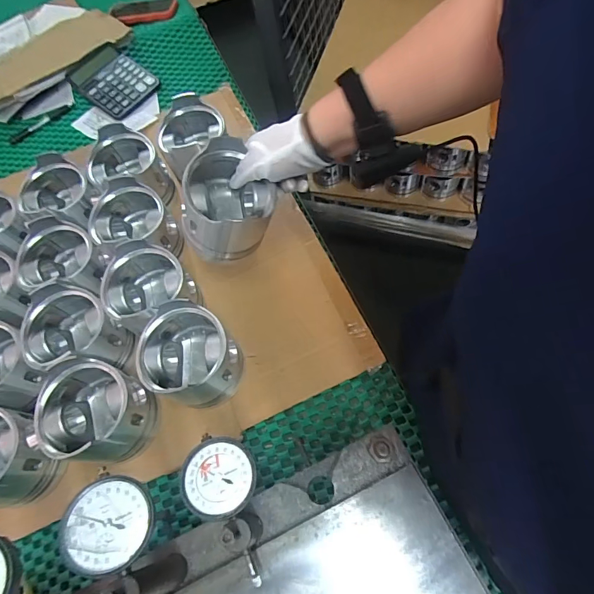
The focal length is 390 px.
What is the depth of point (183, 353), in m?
0.42
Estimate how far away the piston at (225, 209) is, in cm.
45.5
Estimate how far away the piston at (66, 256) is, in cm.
53.9
